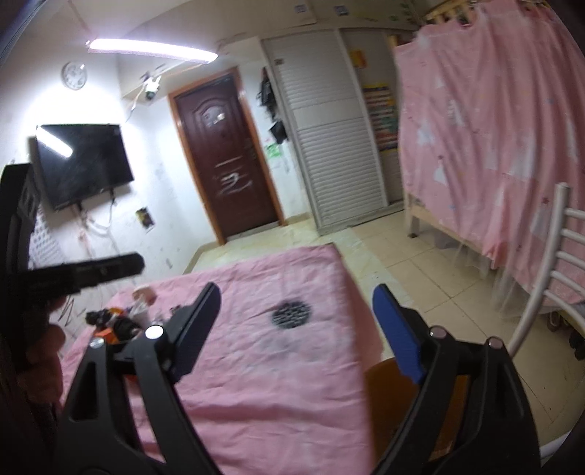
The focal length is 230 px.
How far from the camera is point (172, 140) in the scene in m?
2.263

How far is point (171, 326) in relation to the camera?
7.4 centimetres

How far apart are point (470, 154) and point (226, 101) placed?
8.353ft

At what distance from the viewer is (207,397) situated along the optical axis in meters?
0.167

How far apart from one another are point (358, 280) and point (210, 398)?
4.573 feet

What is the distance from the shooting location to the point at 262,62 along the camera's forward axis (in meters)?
2.042

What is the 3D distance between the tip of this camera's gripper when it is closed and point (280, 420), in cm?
12.5

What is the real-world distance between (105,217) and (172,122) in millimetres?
1581

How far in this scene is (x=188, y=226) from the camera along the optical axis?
2610 mm

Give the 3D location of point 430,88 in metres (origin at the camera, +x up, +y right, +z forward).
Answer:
(0.871, 0.822, 0.996)

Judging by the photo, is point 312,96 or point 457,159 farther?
point 312,96

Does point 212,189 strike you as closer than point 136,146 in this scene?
No

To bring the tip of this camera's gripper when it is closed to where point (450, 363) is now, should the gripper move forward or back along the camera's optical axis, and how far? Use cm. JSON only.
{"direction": "back", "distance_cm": 7.7}

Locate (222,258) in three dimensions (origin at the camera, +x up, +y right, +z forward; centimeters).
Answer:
(-30.8, -82.9, 241.1)

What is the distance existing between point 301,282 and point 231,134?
259.2 cm

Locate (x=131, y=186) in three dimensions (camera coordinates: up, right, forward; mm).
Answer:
(398, -1480, 1591)

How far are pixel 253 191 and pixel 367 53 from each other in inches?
81.73

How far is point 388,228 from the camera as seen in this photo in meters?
1.953

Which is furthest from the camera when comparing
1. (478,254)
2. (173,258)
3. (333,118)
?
(173,258)

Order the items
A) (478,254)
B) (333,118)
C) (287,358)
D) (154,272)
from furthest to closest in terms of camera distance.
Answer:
(333,118) → (154,272) → (478,254) → (287,358)

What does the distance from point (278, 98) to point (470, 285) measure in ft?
6.683

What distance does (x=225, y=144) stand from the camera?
248.5 cm

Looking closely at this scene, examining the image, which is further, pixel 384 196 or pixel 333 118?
pixel 384 196

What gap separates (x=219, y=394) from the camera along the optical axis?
171mm

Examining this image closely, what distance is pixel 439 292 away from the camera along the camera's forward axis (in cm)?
107.8

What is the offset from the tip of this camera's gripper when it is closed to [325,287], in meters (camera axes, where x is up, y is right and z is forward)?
(-0.040, 0.037, 0.167)

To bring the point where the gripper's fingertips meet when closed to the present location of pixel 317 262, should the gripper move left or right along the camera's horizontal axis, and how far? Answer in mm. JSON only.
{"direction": "right", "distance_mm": 32}
